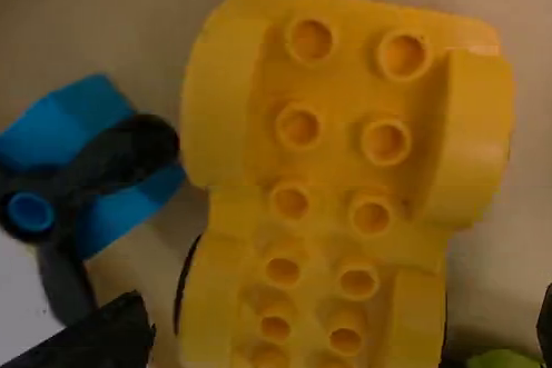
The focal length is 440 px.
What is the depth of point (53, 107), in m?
0.09
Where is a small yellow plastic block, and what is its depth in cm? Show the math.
Location: (347, 122)
Opposite edges: (188, 172), (472, 222)
Size in pixels = sqrt((472 - 188)^2 + (222 - 172)^2) = 288 px
Physical size ≈ 5.5 cm
Depth = focal length * physical size / size in pixels = 440 * 5.5 / 288 = 8.4 cm
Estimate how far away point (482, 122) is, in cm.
7.3
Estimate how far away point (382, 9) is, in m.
0.08
